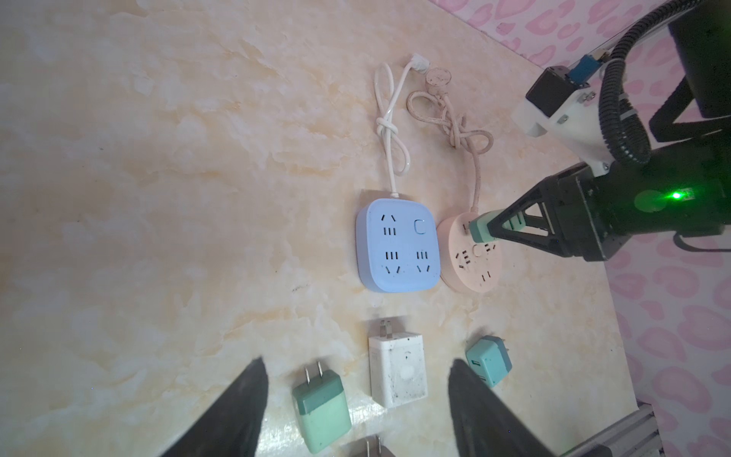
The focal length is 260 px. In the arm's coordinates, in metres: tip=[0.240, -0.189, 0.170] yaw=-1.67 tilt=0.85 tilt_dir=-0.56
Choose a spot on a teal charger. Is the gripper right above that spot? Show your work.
Teal charger: pixel (488, 359)
Where the gripper would land: (271, 334)
Gap right in the image ≈ 0.257 m
Gap up in the image ≈ -0.038 m
Image right, in the arm's axes = (cos(yaw), sin(yaw)) = (cos(-1.67), sin(-1.67)) = (-0.099, -0.995)
Image up, in the arm's axes = (-sin(yaw), cos(yaw)) = (0.995, -0.099)
Move = gap right × image right + gap up × image up = 0.257 × (-0.099, -0.995) + (-0.038) × (0.995, -0.099) = (-0.063, -0.252) m
Target = tip + move = (0.240, -0.189) + (-0.063, -0.252) = (0.177, -0.441) m
Length of the move = √((-0.063)² + (-0.252)²) = 0.260 m
Lined up (within 0.02 m)? 0.260 ≥ 0.02, so no
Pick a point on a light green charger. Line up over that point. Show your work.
Light green charger: pixel (323, 416)
Where the gripper would land: (271, 334)
Gap right in the image ≈ 0.043 m
Gap up in the image ≈ -0.061 m
Image right, in the arm's axes = (cos(yaw), sin(yaw)) = (cos(-1.67), sin(-1.67)) = (-0.099, -0.995)
Image up, in the arm's axes = (-sin(yaw), cos(yaw)) = (0.995, -0.099)
Move = gap right × image right + gap up × image up = 0.043 × (-0.099, -0.995) + (-0.061) × (0.995, -0.099) = (-0.065, -0.037) m
Target = tip + move = (0.240, -0.189) + (-0.065, -0.037) = (0.175, -0.226) m
Length of the move = √((-0.065)² + (-0.037)²) = 0.075 m
Lined up before moving (within 0.02 m)? 0.075 ≥ 0.02, so no
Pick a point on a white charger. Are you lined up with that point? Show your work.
White charger: pixel (394, 349)
Where the gripper would land: (271, 334)
Gap right in the image ≈ 0.113 m
Gap up in the image ≈ -0.017 m
Image right, in the arm's axes = (cos(yaw), sin(yaw)) = (cos(-1.67), sin(-1.67)) = (-0.099, -0.995)
Image up, in the arm's axes = (-sin(yaw), cos(yaw)) = (0.995, -0.099)
Move = gap right × image right + gap up × image up = 0.113 × (-0.099, -0.995) + (-0.017) × (0.995, -0.099) = (-0.028, -0.111) m
Target = tip + move = (0.240, -0.189) + (-0.028, -0.111) = (0.212, -0.300) m
Length of the move = √((-0.028)² + (-0.111)²) = 0.114 m
Lined up (within 0.02 m)? 0.114 ≥ 0.02, so no
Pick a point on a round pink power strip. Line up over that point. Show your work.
Round pink power strip: pixel (470, 261)
Where the gripper would land: (271, 334)
Gap right in the image ≈ 0.238 m
Gap up in the image ≈ 0.074 m
Image right, in the arm's axes = (cos(yaw), sin(yaw)) = (cos(-1.67), sin(-1.67)) = (-0.099, -0.995)
Image up, in the arm's axes = (-sin(yaw), cos(yaw)) = (0.995, -0.099)
Move = gap right × image right + gap up × image up = 0.238 × (-0.099, -0.995) + 0.074 × (0.995, -0.099) = (0.050, -0.244) m
Target = tip + move = (0.240, -0.189) + (0.050, -0.244) = (0.290, -0.433) m
Length of the move = √(0.050² + (-0.244)²) = 0.249 m
Lined up before moving (within 0.02 m)? 0.249 ≥ 0.02, so no
